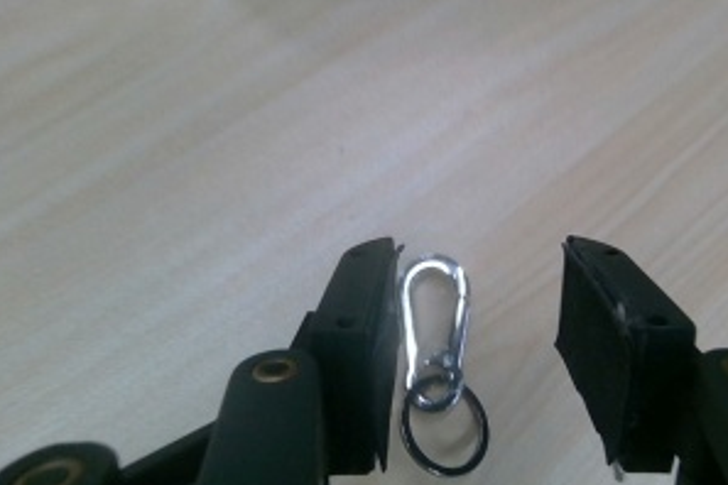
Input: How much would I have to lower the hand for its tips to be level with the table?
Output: 0.062 m.
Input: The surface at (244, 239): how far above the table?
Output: 0.000 m.
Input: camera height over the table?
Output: 0.171 m.
